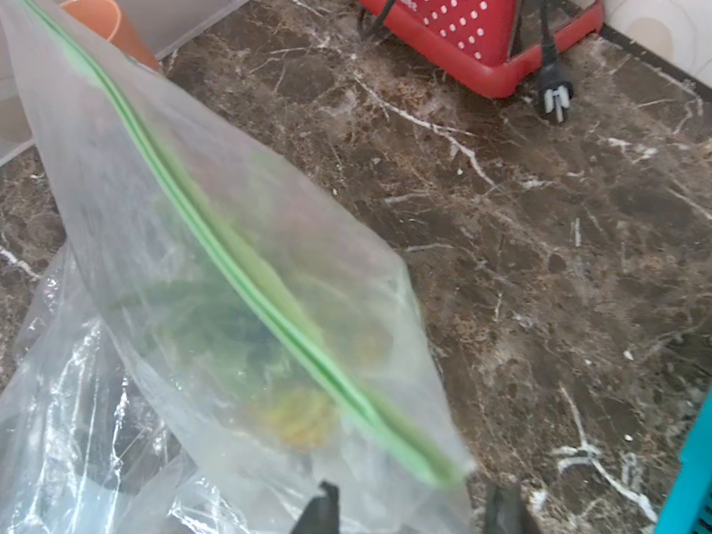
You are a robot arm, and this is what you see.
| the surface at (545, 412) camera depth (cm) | 34.1 |
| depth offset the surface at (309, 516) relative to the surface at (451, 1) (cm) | -32.8 |
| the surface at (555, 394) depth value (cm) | 34.4 |
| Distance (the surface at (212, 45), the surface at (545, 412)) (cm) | 52.1 |
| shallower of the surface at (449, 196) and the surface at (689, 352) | surface at (689, 352) |
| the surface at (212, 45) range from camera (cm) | 57.6 |
